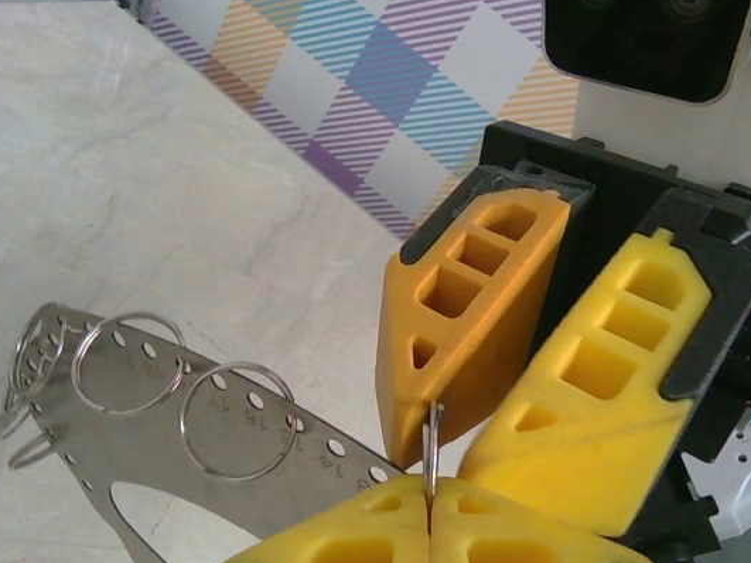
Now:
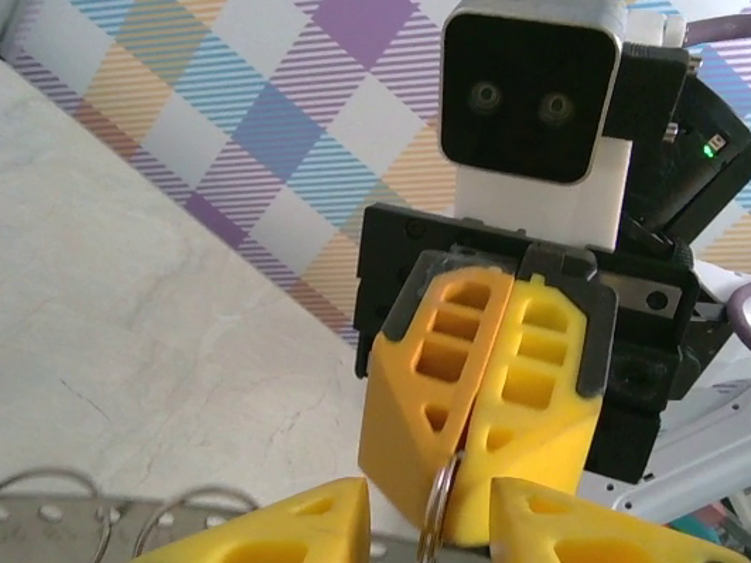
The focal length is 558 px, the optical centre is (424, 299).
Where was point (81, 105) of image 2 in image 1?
[209, 61]
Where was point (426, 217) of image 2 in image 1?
moved
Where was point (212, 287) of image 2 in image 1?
[326, 234]
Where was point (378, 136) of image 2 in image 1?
[492, 71]
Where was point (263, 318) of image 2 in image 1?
[375, 264]
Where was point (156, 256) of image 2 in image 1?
[274, 204]
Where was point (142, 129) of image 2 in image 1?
[263, 80]
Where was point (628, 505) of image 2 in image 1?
out of view
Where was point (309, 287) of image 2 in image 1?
hidden
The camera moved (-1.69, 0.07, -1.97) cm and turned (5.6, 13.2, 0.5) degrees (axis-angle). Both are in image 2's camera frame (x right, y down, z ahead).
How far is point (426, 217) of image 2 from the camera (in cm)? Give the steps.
Match in image 1: it moved, so can't triangulate
Estimated depth ≈ 16.3 cm
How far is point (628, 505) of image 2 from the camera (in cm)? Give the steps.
Match in image 1: out of view, so can't triangulate
Estimated depth ≈ 42.3 cm
